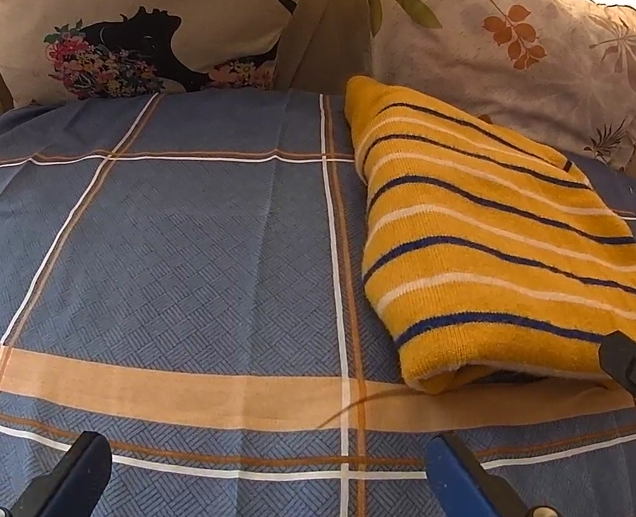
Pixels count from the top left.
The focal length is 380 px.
Looking at this photo, what's the depth of the bed located at [171, 291]? About 19.6 centimeters from the camera.
Looking at this photo, what's the depth of pixel [385, 509]? About 12.5 centimeters from the camera.
Looking at this photo, what's the depth of the leaf-print pillow located at [520, 48]? About 34.9 centimeters from the camera.
Looking at this photo, what's the depth of pixel [556, 478]? About 13.9 centimeters from the camera.
Looking at this photo, what's the depth of pixel [477, 425]? About 15.9 centimeters from the camera.
Looking at this photo, what's the depth of pixel [489, 246]? About 18.1 centimeters from the camera.
What's the distance to pixel [250, 113] from the camera position? Approximately 35.8 centimeters.
